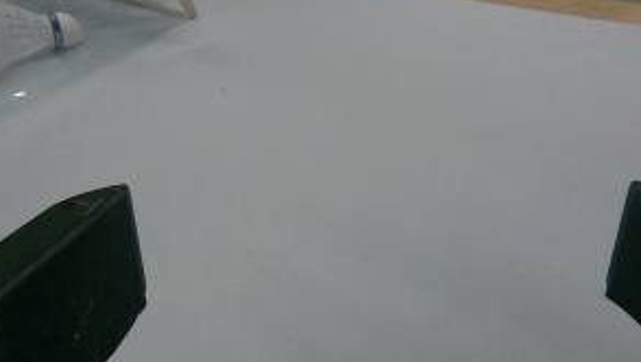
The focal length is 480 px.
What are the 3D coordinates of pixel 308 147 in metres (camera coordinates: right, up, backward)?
(-0.006, 0.018, -0.262)

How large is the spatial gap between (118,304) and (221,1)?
1.335 feet

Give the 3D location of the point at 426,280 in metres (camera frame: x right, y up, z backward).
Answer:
(0.042, -0.040, -0.186)

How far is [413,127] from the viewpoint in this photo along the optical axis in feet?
0.871

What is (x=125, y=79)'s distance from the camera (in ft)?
1.122

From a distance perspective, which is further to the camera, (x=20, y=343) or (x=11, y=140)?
(x=11, y=140)

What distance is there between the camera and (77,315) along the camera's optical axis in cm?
7.0

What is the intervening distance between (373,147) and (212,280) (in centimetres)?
11.2

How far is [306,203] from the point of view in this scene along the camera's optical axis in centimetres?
22.7

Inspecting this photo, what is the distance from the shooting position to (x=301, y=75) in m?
0.323

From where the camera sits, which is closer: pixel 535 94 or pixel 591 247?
pixel 591 247

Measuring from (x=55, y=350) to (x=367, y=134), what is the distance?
215mm

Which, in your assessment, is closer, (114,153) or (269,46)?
(114,153)

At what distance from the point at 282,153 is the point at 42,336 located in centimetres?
20.1

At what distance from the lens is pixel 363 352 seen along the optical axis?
0.540ft

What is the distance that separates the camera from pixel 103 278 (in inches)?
3.04

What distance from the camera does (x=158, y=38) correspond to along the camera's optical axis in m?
0.391
